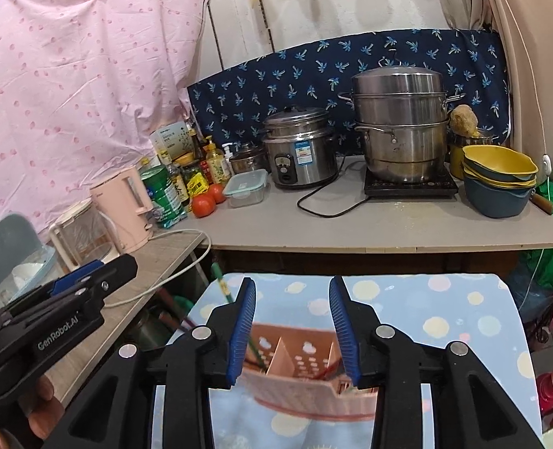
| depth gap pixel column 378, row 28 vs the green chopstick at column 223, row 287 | 47.0 centimeters |
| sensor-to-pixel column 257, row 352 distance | 29.8 centimeters |
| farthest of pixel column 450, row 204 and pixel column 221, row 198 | pixel column 221, row 198 |
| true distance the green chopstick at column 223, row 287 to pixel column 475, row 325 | 41.1 centimeters |
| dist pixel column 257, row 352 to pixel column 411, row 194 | 58.1 centimeters |
